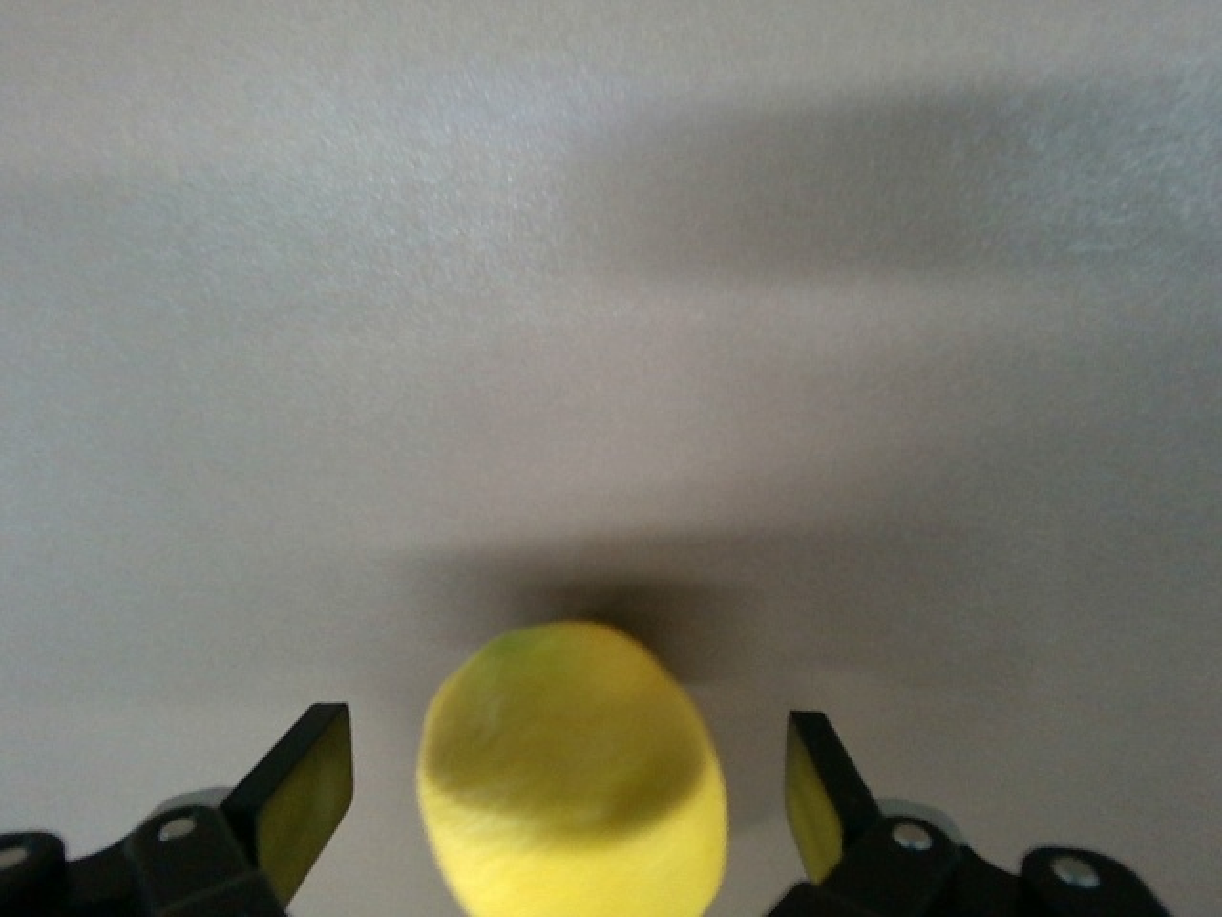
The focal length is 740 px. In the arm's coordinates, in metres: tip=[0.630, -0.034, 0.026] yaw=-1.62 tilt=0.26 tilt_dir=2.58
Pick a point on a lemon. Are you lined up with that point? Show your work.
Lemon: at (569, 788)
Going straight down, the gripper lands at: (570, 746)
Gap right in the image: about 0.005 m
Gap up in the image: about 0.012 m (measured parallel to the ground, though from here the point appears below the landing spot)
Image right, in the arm's axes = (cos(yaw), sin(yaw)) = (cos(-1.62), sin(-1.62)) = (-0.049, -0.999)
Image up, in the arm's axes = (-sin(yaw), cos(yaw)) = (0.999, -0.049)
Move = gap right * image right + gap up * image up = 0.005 * (-0.049, -0.999) + 0.012 * (0.999, -0.049) = (0.012, -0.006) m
Goal = tip + move = (0.630, -0.034) + (0.012, -0.006) = (0.642, -0.040) m
Distance to move = sqrt(0.012^2 + (-0.006)^2) = 0.013 m
Lined up (within 0.02 m)? 0.013 < 0.02, so yes
